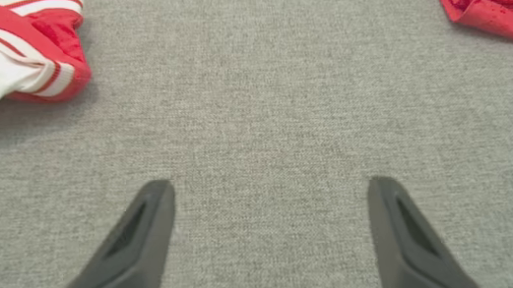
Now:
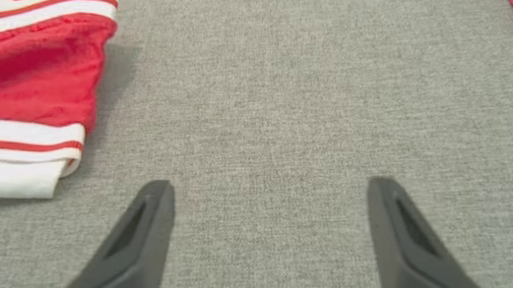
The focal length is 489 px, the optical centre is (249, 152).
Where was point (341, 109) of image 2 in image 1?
[268, 108]
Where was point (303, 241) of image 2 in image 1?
[222, 243]
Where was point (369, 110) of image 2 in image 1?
[296, 109]
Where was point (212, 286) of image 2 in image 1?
out of view
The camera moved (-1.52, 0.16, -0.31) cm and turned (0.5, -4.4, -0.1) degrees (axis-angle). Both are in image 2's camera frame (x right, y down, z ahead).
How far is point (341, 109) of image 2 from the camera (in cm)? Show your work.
Match in image 1: (268, 108)
Lens distortion: small
Corrected for the turn = (268, 108) rotated by (-0.5, 4.4, 0.1) degrees = (306, 112)
Shift in x = 306 - 341 = -35 px
Pixels from centre = 306 - 249 = 57 px
Depth = (focal length * move right - pixels from centre * move ahead) / shift = (489 * (-1.52) - 57 * (-0.31)) / (-35) = (-743.28 - (-17.67)) / (-35) = -725.61 / (-35) = 20.7 cm
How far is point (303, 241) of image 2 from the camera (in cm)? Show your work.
Match in image 1: (222, 243)
Lens distortion: small
Corrected for the turn = (222, 243) rotated by (-0.5, 4.4, 0.1) degrees = (259, 247)
Shift in x = 259 - 303 = -44 px
Pixels from centre = 259 - 249 = 10 px
Depth = (focal length * move right - pixels from centre * move ahead) / shift = (489 * (-1.52) - 10 * (-0.31)) / (-44) = (-743.28 - (-3.1)) / (-44) = -740.18 / (-44) = 16.8 cm
